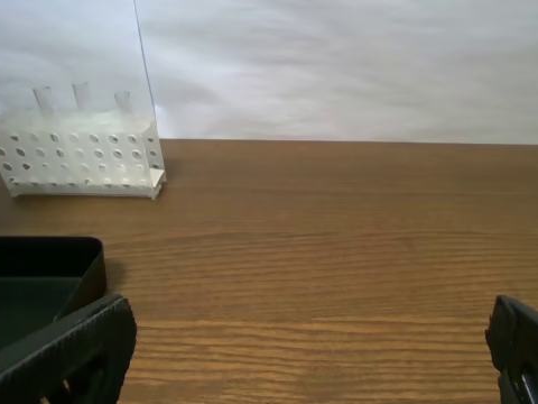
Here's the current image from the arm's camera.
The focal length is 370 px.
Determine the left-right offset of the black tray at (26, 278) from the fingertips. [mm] 268 to the left
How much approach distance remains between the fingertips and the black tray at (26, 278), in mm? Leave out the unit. 151
